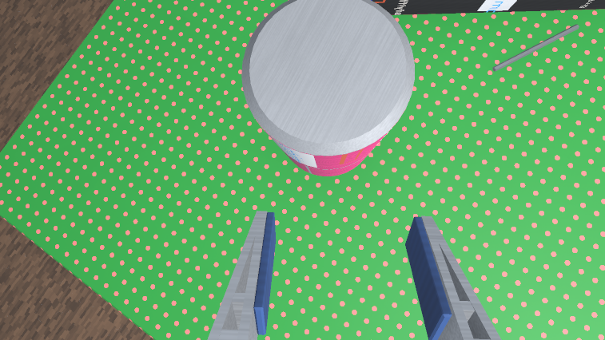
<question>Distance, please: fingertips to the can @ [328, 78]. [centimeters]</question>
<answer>About 5.4 centimeters.</answer>
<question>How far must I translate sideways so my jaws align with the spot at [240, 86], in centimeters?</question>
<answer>About 6.3 centimeters to the left, I think.</answer>
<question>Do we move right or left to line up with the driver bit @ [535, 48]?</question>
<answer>Going by the photo, right.</answer>
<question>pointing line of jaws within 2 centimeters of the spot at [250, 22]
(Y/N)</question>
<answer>N</answer>
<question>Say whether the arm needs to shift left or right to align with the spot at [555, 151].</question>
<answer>It's right for the spot at [555, 151].</answer>
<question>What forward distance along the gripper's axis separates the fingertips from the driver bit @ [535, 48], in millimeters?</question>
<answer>169 millimeters ahead.</answer>
